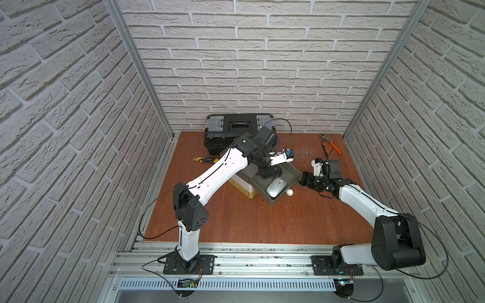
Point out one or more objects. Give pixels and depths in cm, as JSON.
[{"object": "orange handled pliers", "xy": [323, 139], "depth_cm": 120.7}, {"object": "yellow black utility knife", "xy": [200, 159], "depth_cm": 108.7}]
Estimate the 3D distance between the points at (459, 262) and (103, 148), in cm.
127.9
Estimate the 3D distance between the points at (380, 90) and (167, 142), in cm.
129.3
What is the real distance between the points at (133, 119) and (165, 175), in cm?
34.3
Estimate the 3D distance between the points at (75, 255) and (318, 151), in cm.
119.0
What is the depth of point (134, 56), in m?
0.846
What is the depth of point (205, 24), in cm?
77.1
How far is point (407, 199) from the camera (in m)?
0.780
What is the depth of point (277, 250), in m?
0.821
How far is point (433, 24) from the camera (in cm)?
67.2
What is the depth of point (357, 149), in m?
1.153
